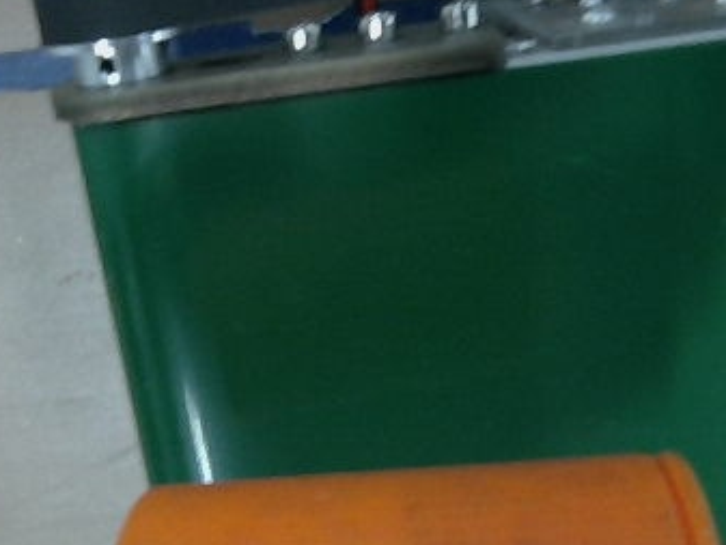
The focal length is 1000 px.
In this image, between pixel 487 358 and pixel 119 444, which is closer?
pixel 487 358

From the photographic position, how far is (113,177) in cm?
17.9

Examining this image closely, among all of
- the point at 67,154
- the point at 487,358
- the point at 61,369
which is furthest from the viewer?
the point at 61,369

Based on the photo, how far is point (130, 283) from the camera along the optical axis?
0.614ft

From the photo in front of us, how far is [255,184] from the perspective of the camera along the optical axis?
0.592 ft

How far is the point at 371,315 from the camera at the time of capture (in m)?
0.192

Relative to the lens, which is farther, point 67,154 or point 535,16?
point 67,154

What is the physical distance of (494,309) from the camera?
194 millimetres

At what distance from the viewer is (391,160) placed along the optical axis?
7.13 inches

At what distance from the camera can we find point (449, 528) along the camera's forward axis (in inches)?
5.37

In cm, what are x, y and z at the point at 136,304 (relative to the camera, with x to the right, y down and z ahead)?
(-4.3, 0.6, 18.9)

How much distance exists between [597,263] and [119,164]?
9.1 cm

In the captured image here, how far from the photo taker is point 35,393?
273 millimetres

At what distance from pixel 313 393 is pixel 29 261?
10.2cm

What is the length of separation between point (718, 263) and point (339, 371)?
0.076 m

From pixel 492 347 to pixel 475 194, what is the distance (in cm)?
3.2

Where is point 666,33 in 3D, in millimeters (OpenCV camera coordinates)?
(54, -42, 178)

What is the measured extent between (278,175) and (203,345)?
0.122 feet

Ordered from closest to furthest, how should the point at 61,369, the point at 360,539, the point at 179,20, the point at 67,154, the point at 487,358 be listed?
the point at 360,539 < the point at 179,20 < the point at 487,358 < the point at 67,154 < the point at 61,369

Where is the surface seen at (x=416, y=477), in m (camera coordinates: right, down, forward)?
(0.008, 0.030, 0.148)

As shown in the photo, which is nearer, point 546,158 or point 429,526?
point 429,526

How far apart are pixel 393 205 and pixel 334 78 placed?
2.6cm

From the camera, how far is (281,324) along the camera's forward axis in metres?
0.192
